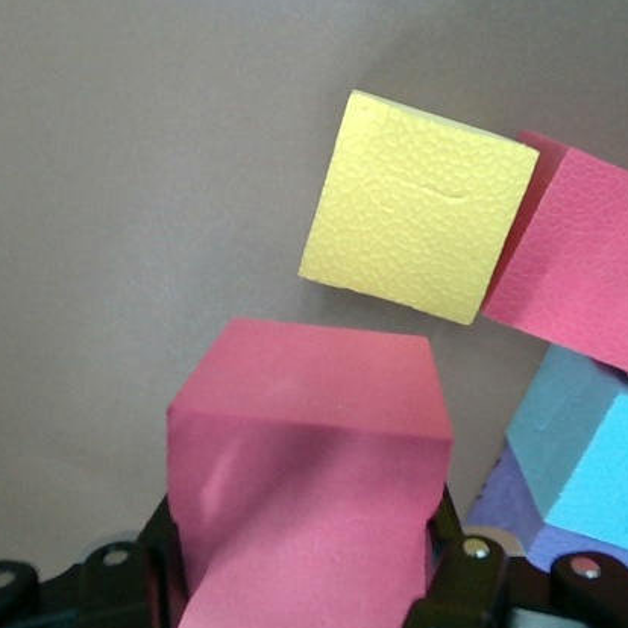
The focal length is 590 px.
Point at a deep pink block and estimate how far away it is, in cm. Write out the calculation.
Pixel: (310, 437)
Edge pixels: (169, 479), (445, 479)
Size in the image = 445 − 169 = 276 px
True size ≈ 5.8 cm
Depth = focal length × true size ÷ size in the image = 590 × 5.8 ÷ 276 = 12.4 cm
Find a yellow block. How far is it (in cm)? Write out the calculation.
Pixel: (425, 190)
Edge pixels: (325, 182), (504, 239)
Size in the image = √((504 − 325)² + (239 − 182)²) = 188 px
True size ≈ 5.7 cm
Depth = focal length × true size ÷ size in the image = 590 × 5.7 ÷ 188 = 17.9 cm
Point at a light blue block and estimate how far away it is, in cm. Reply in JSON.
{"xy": [627, 467], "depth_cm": 20.8}
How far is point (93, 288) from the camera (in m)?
0.257
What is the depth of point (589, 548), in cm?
22.0
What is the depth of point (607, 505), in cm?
21.3
